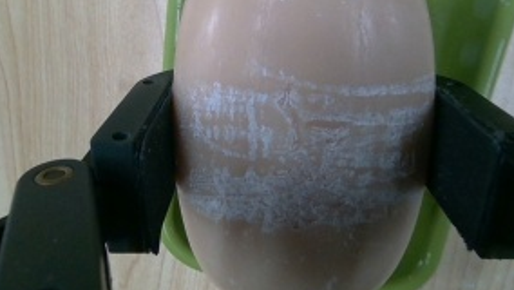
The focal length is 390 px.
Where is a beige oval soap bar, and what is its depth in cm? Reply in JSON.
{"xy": [306, 71], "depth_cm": 6.5}
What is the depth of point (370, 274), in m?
0.08
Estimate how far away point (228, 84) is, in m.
0.07
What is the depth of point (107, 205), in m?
0.07
